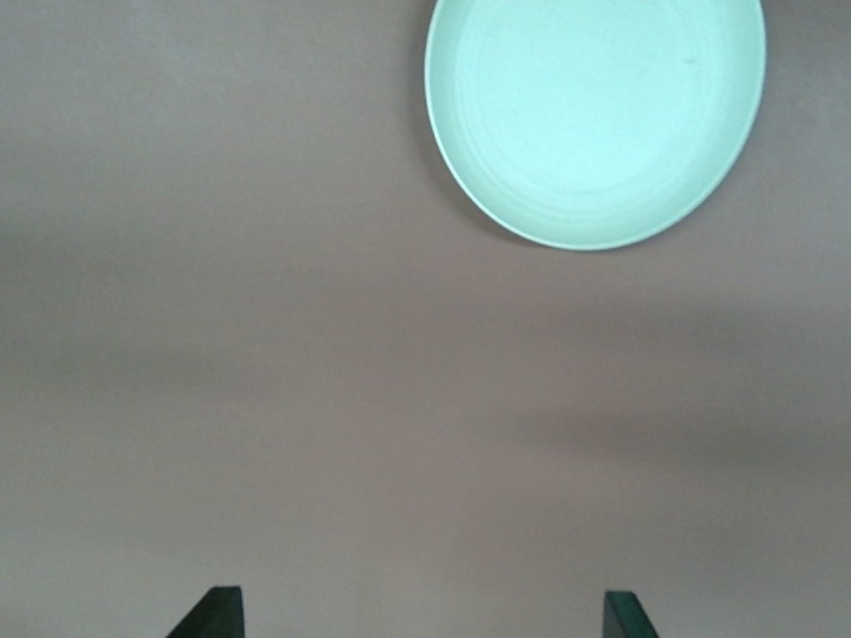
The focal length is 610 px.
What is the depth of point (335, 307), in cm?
48.5
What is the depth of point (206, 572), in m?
0.573
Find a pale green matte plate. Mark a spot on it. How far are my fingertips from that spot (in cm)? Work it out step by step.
Where the fingertips would meet: at (429, 603), depth ≈ 16.4 cm
Pale green matte plate: at (589, 119), depth ≈ 43.4 cm
Ahead = object depth - fingertip depth = 43.4 - 16.4 = 27.0 cm
Right of the fingertips ≈ 9.6 cm
Down from the fingertips ≈ -24.7 cm
Straight-line distance = √(ahead² + right² + down²) = √(27.0² + 9.6² + (-24.7)²) = 37.8 cm
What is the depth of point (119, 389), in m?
0.511
